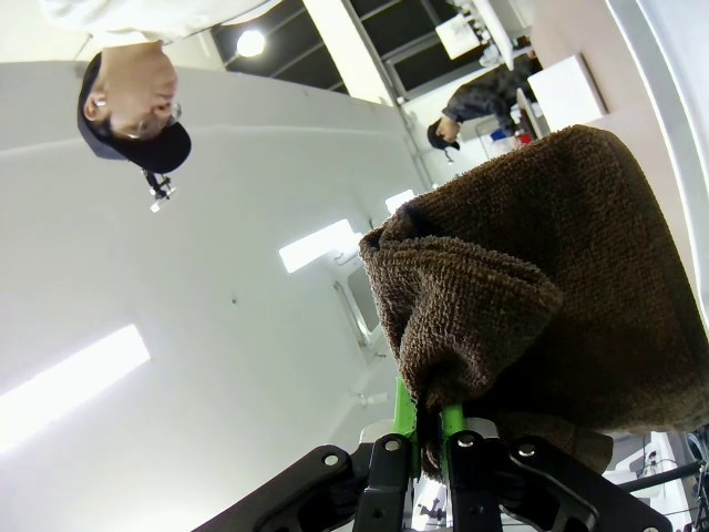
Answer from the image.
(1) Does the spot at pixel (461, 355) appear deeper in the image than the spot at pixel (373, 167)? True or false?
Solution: False.
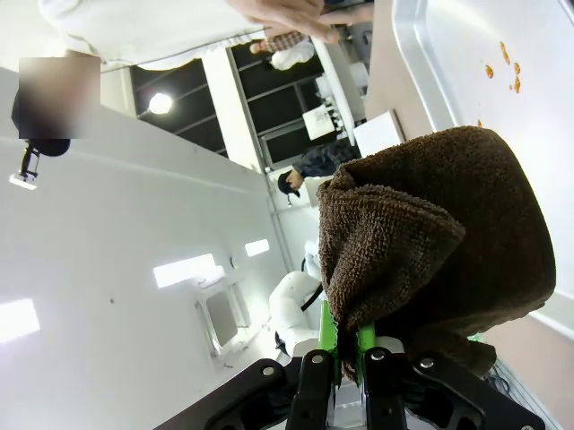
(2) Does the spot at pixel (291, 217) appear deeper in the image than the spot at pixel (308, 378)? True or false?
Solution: True.
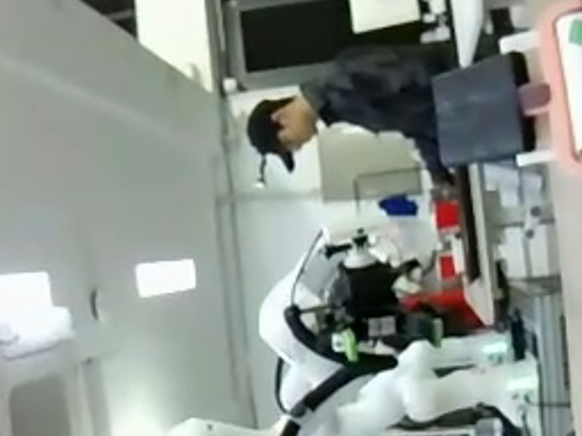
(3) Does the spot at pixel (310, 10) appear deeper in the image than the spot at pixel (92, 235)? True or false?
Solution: True.
